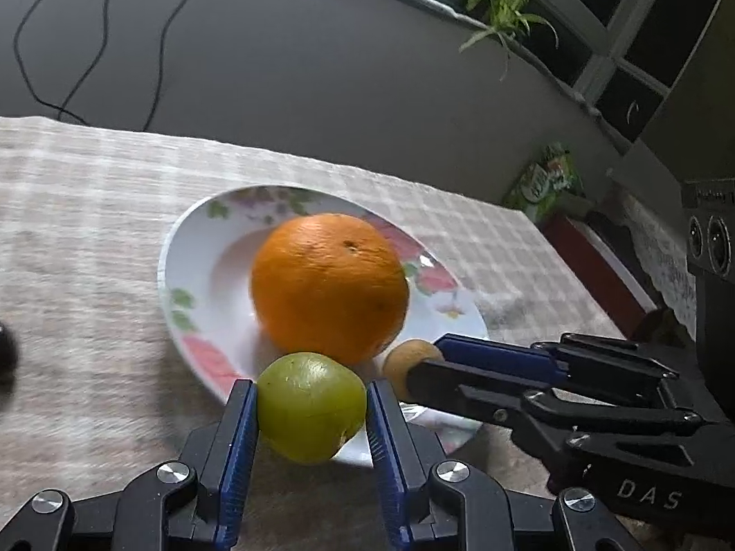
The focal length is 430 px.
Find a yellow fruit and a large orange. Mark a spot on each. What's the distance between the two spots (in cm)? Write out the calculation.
Yellow fruit: pixel (311, 404), depth ≈ 11.1 cm
Large orange: pixel (330, 288), depth ≈ 16.7 cm
Gap across the image ≈ 3.1 cm
Depth gap = 16.7 - 11.1 = 5.6 cm
Straight-line distance = √(gap across the image² + depth gap²) = √(3.1² + 5.6²) = 6.4 cm
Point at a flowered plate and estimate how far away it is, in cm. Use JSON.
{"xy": [215, 239], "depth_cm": 21.5}
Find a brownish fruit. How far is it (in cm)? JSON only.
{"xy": [411, 351], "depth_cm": 16.4}
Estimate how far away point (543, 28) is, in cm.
143.5
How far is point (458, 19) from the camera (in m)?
0.579
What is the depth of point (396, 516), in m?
0.074
